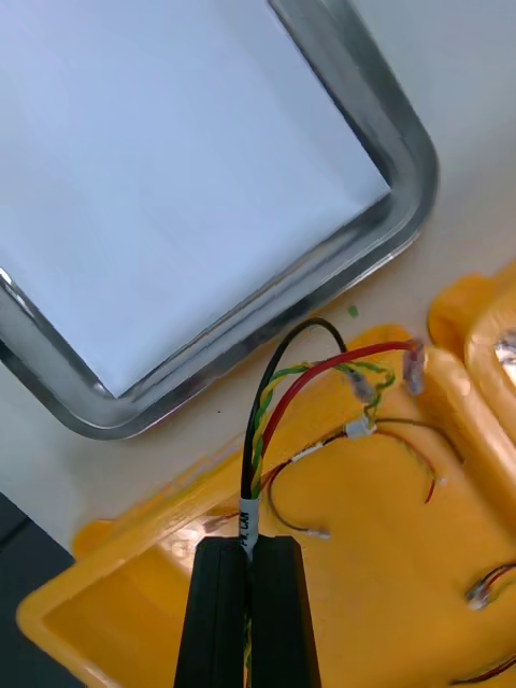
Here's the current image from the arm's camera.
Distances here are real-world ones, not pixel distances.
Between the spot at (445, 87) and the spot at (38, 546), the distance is 41.6 cm.
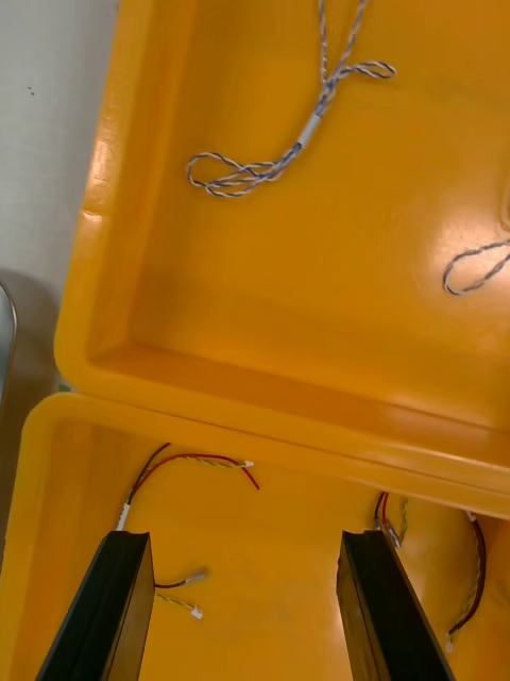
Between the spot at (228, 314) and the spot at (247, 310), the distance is 1.2 cm.
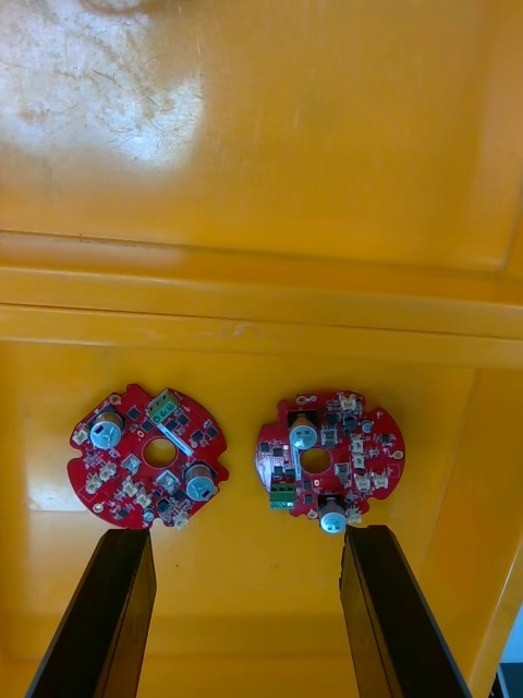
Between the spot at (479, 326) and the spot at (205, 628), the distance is 29.0 cm.
